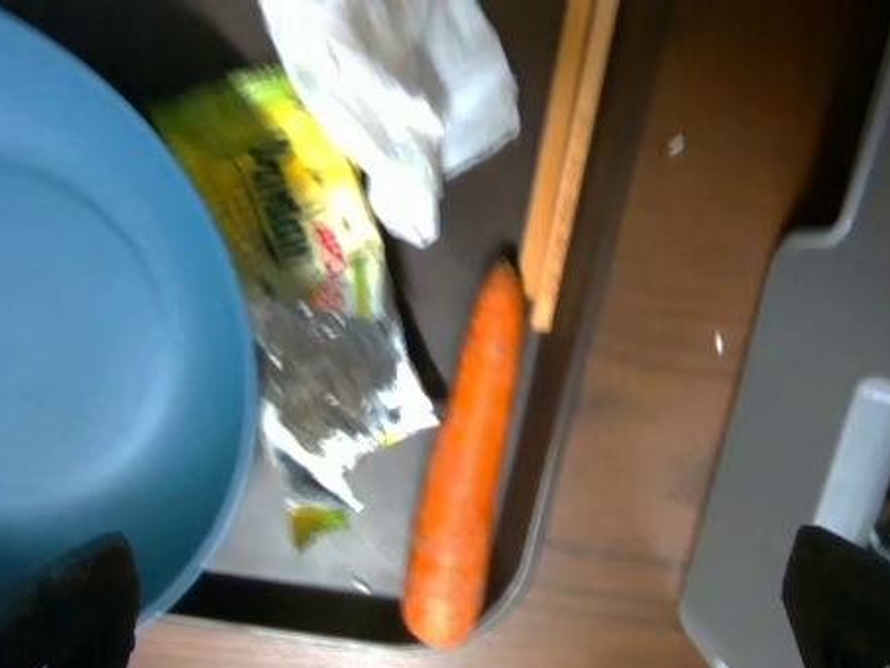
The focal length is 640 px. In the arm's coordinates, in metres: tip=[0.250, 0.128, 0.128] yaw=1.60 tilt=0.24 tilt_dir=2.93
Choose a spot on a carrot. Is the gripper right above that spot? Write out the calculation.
Carrot: at (466, 462)
Spot straight below the gripper: (442, 375)
Offset right in the picture ~ 0.007 m
Offset up in the picture ~ -0.025 m
Picture right, in the arm's axes = (cos(yaw), sin(yaw)) = (cos(1.60), sin(1.60)) = (-0.029, 1.000)
Picture up, in the arm's axes = (-sin(yaw), cos(yaw)) = (-1.000, -0.029)
Move = offset right * picture right + offset up * picture up = 0.007 * (-0.029, 1.000) + (-0.025) * (-1.000, -0.029) = (0.025, 0.008) m
New position = tip + move = (0.250, 0.128) + (0.025, 0.008) = (0.275, 0.136) m
Length of the move = sqrt(0.025**2 + 0.008**2) = 0.026 m
Lined up (within 0.02 m)? 0.026 >= 0.02, so no
